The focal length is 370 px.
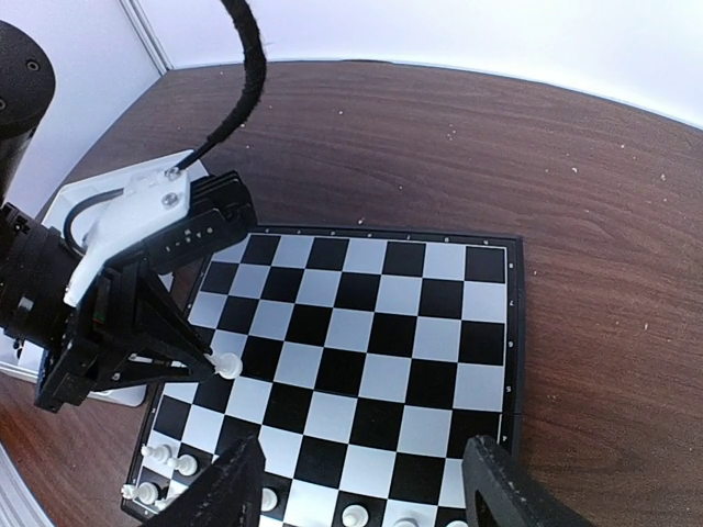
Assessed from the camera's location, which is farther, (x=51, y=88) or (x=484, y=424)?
(x=484, y=424)

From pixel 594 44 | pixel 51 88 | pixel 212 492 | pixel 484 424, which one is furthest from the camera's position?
pixel 594 44

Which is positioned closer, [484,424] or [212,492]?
[212,492]

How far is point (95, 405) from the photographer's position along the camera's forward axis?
0.923 feet

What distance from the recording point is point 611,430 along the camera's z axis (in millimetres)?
201

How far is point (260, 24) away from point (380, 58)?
0.226 meters

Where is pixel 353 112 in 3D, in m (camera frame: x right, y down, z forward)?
(-0.005, -0.182, 0.435)

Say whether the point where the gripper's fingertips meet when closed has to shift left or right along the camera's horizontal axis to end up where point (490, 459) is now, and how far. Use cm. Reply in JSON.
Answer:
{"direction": "right", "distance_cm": 3.1}

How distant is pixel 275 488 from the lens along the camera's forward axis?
8.33 inches

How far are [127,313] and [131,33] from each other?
0.780 m

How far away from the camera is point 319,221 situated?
34.8 cm

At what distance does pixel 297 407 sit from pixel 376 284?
0.108m

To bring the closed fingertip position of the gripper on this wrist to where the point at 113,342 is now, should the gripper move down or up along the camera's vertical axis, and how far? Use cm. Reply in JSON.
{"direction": "up", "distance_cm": 1.9}

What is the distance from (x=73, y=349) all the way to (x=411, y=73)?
0.493 meters

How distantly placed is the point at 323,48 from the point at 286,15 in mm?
85

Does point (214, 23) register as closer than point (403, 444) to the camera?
No

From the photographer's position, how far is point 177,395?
259mm

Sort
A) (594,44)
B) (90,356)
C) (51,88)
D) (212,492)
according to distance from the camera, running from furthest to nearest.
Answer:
(594,44) → (90,356) → (51,88) → (212,492)

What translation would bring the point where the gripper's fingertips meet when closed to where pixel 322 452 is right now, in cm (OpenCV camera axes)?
(-2.4, 7.1, 12.9)

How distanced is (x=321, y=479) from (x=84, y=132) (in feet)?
2.419

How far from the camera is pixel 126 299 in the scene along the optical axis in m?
0.155

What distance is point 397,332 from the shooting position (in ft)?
0.848

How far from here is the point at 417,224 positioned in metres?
0.325

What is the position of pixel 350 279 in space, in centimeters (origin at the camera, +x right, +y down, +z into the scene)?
(-0.5, 1.5, 28.8)

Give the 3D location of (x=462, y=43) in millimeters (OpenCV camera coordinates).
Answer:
(146, -299, 441)

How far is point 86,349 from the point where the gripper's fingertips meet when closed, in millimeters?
117

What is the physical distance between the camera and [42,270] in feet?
0.414
